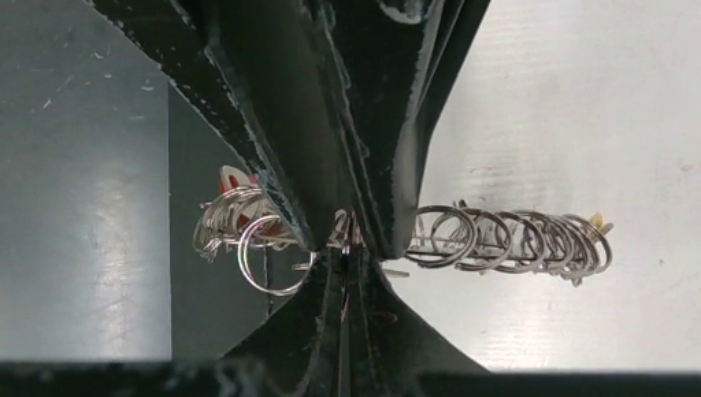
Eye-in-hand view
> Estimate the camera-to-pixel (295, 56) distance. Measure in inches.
4.0 inches
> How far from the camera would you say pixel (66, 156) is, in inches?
16.2 inches
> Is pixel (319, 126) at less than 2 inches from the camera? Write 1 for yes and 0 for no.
0
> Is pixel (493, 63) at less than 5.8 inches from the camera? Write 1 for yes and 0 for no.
0
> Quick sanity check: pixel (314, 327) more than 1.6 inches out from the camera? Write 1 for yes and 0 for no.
1
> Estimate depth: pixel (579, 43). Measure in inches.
13.7 inches
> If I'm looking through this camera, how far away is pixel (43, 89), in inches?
16.4 inches
